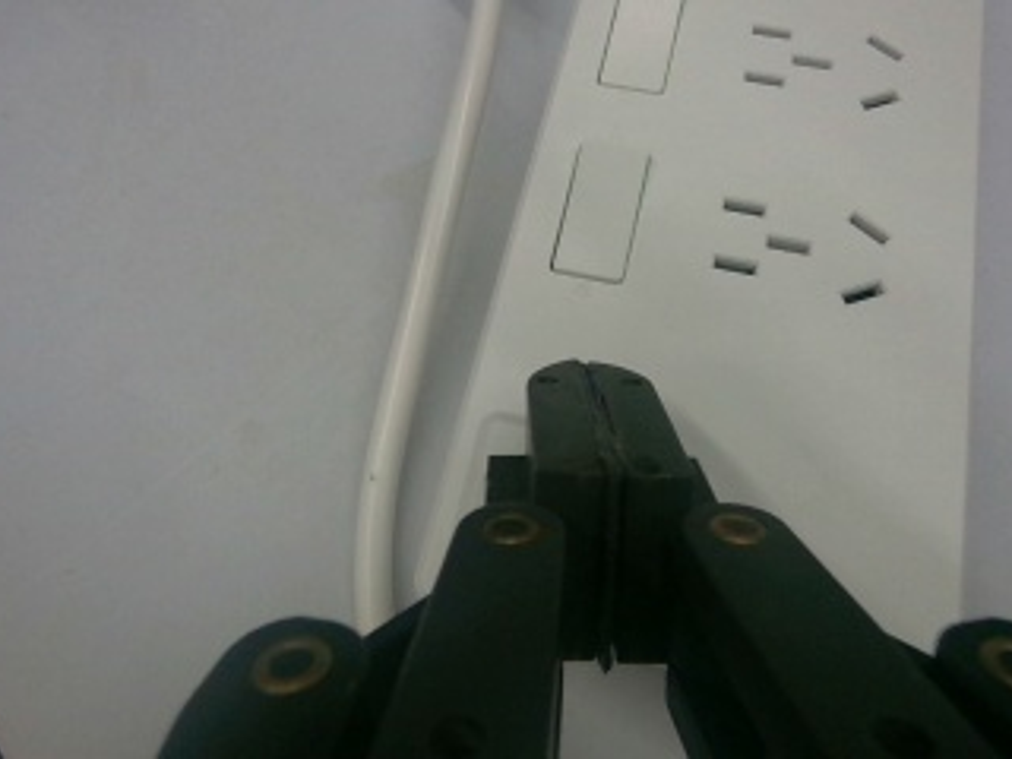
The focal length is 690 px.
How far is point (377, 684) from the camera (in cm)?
5.9
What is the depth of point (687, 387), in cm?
12.0
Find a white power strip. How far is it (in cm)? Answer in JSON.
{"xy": [735, 260], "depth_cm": 12.7}
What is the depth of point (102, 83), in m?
0.179
